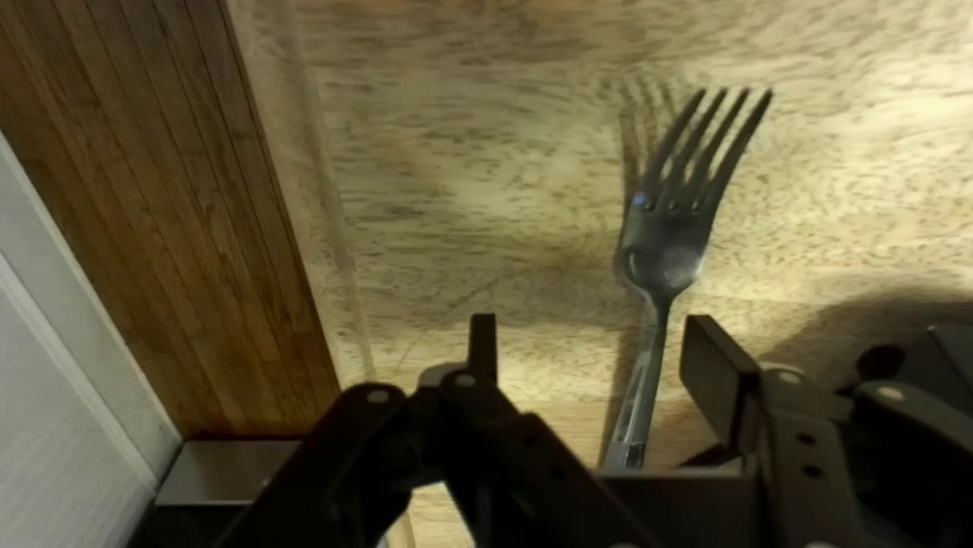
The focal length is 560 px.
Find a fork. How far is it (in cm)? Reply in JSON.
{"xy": [680, 187], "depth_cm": 15.6}
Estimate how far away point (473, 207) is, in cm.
16.3
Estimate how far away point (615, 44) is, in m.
0.135
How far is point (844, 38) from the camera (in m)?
0.134
